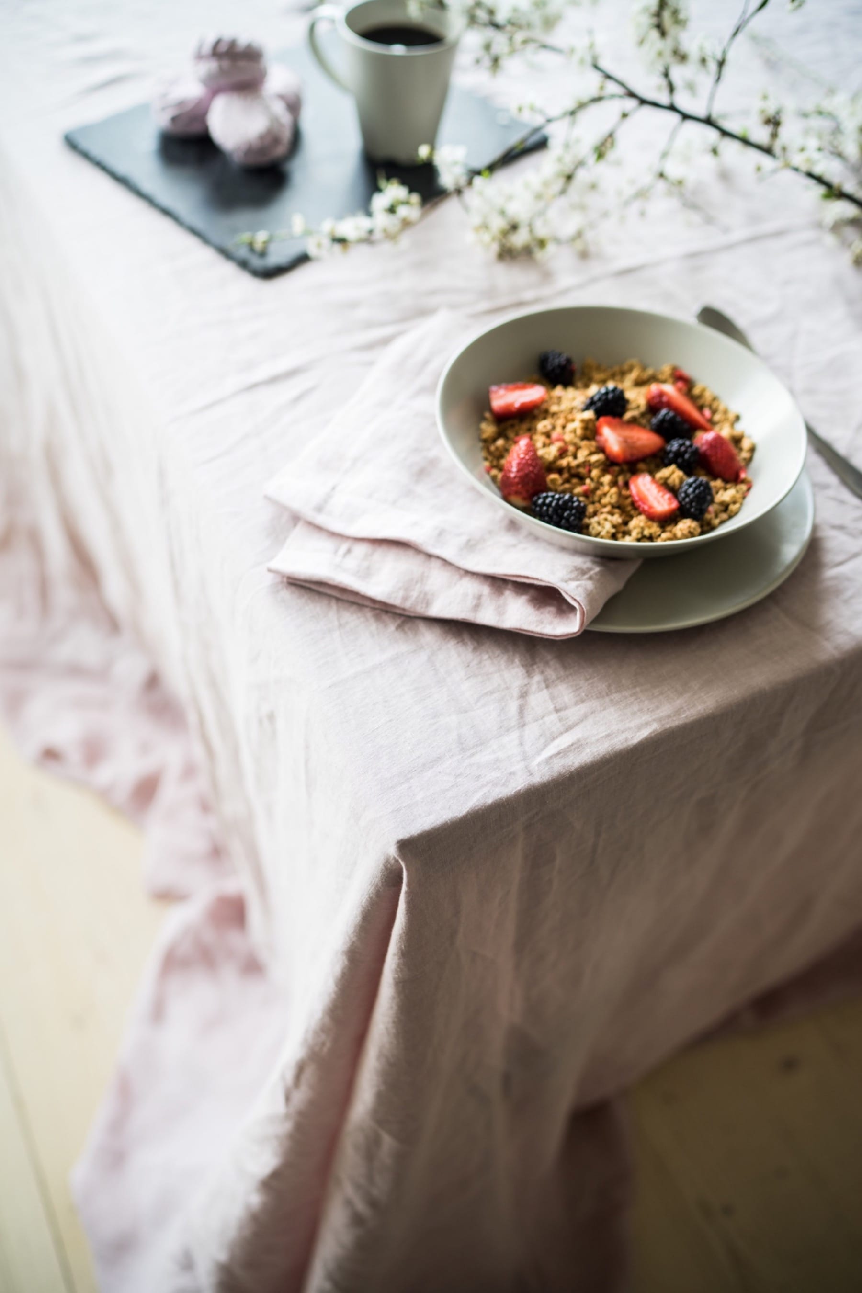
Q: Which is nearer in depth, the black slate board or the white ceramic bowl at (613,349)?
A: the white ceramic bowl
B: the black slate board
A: A
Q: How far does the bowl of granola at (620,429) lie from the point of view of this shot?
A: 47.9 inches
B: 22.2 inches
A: B
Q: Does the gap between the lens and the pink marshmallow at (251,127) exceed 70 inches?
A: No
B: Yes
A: A
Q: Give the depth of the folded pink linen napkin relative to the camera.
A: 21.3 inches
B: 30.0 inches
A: A
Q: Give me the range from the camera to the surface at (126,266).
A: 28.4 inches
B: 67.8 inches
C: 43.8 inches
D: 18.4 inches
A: A
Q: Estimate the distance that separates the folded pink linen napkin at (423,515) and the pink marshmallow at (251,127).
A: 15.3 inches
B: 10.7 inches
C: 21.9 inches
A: A
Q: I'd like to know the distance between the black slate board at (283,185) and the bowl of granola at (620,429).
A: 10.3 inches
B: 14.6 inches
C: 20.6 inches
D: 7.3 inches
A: B
